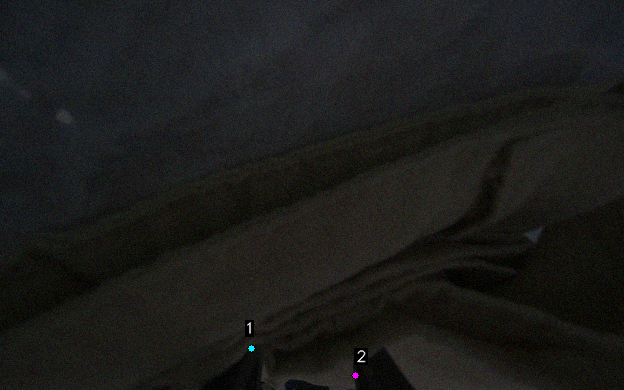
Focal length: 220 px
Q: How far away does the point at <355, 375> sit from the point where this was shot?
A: approximately 7.9 centimeters
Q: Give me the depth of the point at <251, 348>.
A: approximately 7.5 centimeters
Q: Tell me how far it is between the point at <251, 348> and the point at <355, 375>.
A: approximately 3.9 centimeters
